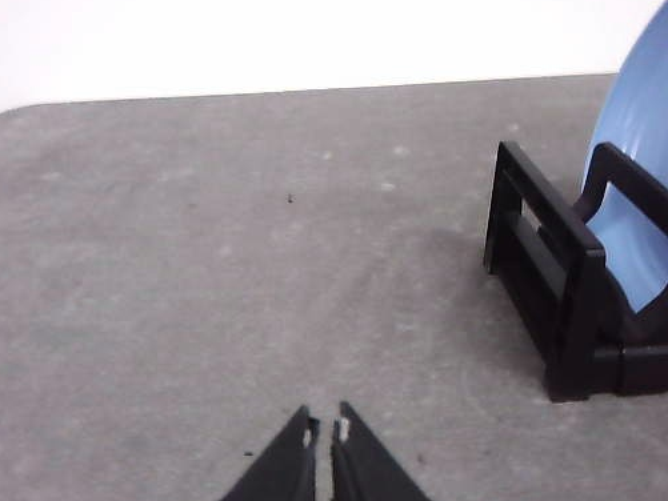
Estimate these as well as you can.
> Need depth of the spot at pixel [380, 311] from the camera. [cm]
Approximately 34.2 centimeters.
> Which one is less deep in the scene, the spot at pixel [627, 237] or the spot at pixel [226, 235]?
The nearer one is the spot at pixel [627, 237].
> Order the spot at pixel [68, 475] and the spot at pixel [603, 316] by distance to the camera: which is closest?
Should be the spot at pixel [68, 475].
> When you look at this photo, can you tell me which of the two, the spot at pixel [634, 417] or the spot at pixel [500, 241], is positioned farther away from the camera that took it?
The spot at pixel [500, 241], I'd say.
